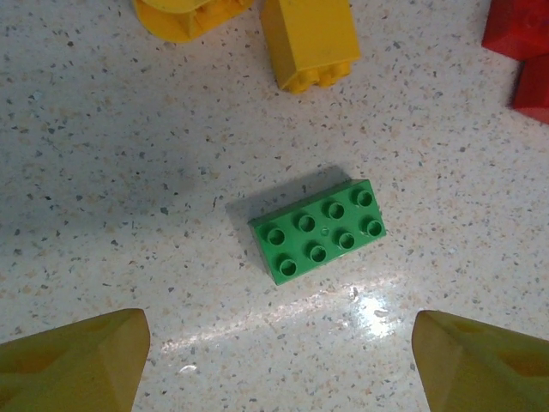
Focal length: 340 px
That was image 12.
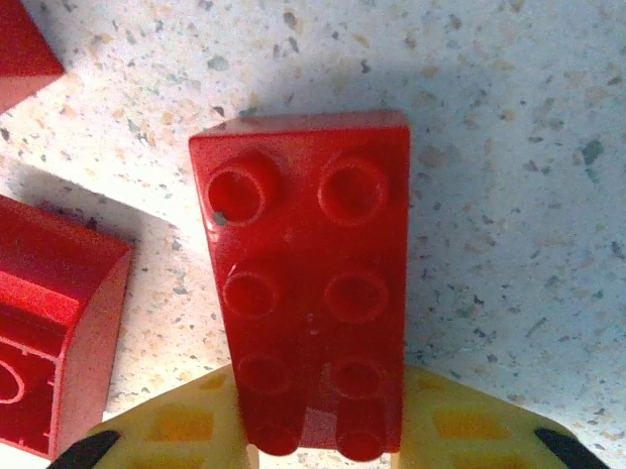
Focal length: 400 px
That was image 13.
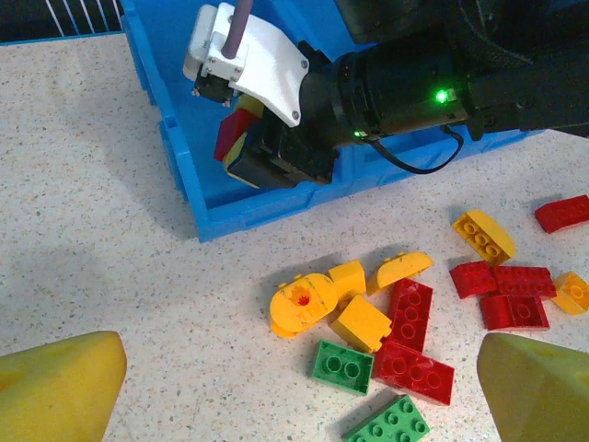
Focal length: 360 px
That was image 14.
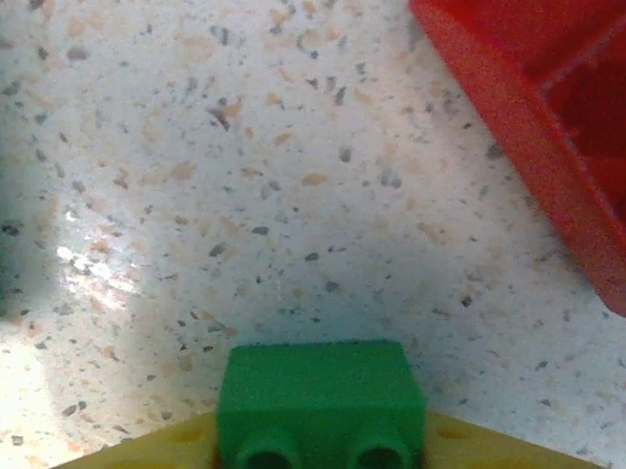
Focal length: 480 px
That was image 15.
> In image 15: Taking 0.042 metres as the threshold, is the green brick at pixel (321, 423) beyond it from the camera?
yes
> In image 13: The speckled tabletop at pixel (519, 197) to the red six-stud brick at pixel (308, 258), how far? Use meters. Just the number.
0.04
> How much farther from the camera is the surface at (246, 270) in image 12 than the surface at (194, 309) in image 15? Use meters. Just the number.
0.09
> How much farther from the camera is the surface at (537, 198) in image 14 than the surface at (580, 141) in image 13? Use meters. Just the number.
0.38
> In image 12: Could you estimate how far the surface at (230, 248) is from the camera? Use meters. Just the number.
0.17
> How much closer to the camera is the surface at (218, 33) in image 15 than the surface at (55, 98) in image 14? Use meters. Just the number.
0.33
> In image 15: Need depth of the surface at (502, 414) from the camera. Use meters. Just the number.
0.09
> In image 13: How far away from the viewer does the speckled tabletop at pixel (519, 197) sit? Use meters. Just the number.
0.07
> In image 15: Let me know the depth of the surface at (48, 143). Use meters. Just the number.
0.07
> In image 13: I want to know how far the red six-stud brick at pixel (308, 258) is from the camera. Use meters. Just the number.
0.06
